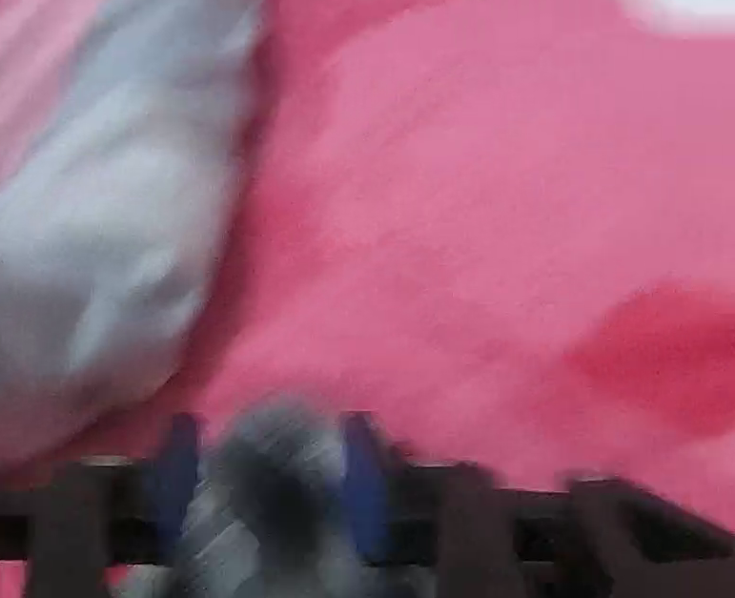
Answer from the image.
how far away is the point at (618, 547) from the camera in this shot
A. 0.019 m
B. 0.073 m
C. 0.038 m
B
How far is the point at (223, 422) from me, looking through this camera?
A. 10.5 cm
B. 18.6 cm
B
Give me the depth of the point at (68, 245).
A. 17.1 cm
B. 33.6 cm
A
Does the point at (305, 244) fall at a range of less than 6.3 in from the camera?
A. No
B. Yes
A
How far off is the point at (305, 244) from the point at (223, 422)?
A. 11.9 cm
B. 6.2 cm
B
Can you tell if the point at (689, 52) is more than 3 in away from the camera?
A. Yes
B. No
A
